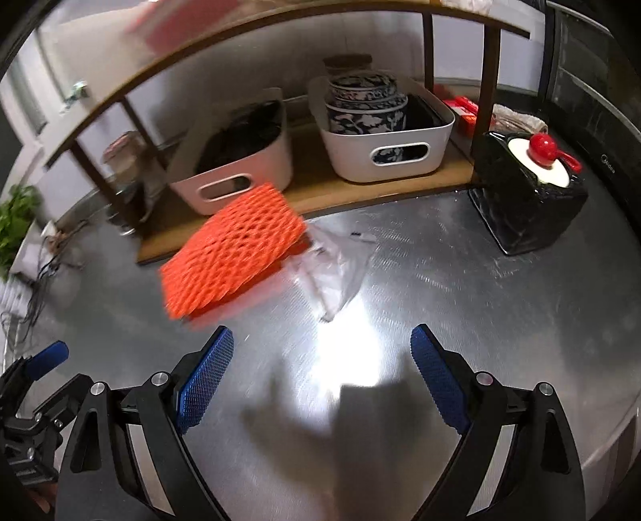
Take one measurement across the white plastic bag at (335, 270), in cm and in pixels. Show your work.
Physical size: about 5.7 cm
Edge pixels: (305, 251), (360, 286)
Apparent size = sqrt((360 - 305)^2 + (286 - 251)^2) = 65 px
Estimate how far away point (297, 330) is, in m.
0.188
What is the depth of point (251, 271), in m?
0.200
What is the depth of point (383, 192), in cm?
23.7
